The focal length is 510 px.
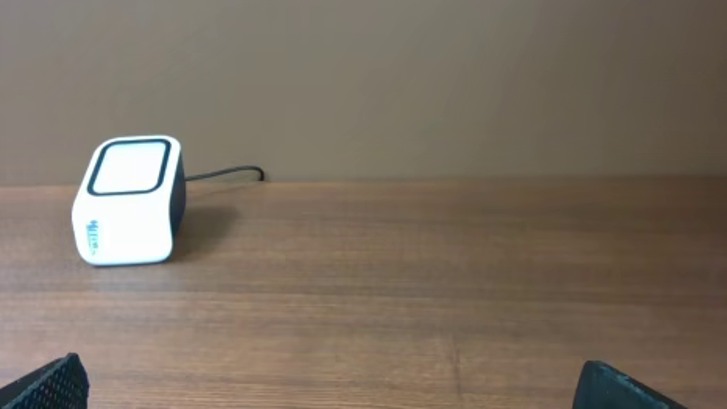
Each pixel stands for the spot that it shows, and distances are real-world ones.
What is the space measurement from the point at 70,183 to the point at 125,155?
0.666 feet

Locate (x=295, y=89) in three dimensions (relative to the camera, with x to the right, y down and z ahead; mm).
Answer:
(-80, -134, 584)

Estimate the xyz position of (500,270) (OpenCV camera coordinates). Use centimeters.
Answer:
(11.9, 5.8, 45.4)

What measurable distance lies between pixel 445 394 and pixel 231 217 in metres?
0.314

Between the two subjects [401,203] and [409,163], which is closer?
[401,203]

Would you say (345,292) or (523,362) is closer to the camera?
(523,362)

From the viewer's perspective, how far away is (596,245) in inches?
19.38

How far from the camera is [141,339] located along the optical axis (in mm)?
373

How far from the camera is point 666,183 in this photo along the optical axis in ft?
2.030

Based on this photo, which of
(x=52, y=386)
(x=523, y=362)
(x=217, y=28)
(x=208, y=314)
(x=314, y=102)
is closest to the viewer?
(x=52, y=386)

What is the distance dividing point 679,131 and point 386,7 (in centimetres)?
37.6

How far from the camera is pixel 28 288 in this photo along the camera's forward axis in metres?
0.431

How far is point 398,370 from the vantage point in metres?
0.347

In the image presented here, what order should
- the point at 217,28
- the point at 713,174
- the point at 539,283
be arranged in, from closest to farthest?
the point at 539,283, the point at 217,28, the point at 713,174

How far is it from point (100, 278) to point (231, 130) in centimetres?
23.8

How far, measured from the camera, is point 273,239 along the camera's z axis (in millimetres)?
507

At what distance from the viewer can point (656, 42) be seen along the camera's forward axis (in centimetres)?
56.5

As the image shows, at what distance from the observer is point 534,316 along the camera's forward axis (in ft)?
1.310

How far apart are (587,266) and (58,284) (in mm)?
473

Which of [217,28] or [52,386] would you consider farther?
[217,28]

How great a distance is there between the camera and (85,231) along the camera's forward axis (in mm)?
443

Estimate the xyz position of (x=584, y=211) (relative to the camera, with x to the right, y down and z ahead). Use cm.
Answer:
(23.4, 0.7, 55.4)

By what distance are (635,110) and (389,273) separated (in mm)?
369
